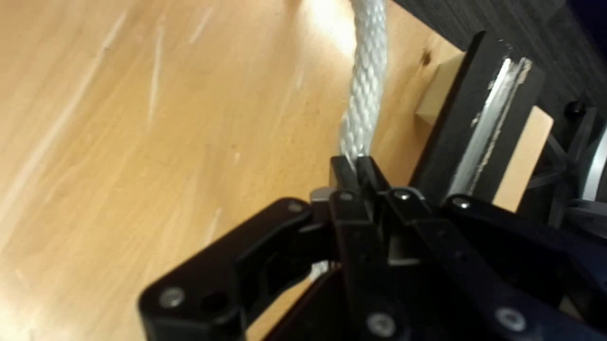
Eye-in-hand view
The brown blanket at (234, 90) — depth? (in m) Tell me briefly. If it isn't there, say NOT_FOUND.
NOT_FOUND

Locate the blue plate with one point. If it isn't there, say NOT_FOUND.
NOT_FOUND

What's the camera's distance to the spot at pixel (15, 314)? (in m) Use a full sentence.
The scene depth at the spot at pixel (15, 314) is 0.251 meters.

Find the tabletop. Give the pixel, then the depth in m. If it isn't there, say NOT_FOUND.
(189, 142), 0.283 meters

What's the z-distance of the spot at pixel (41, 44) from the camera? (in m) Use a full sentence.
Relative to the camera, the spot at pixel (41, 44) sits at a depth of 0.253 meters.

